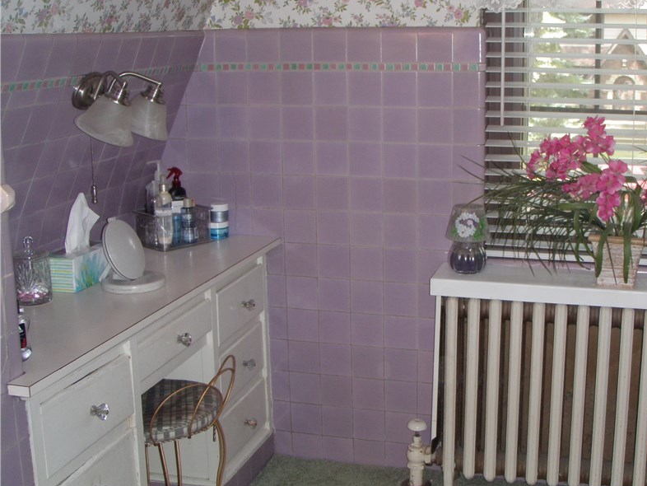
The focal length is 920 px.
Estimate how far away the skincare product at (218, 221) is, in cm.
298.5
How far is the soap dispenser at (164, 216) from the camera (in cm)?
287.1
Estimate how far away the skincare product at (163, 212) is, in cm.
287.1
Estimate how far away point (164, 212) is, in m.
2.845
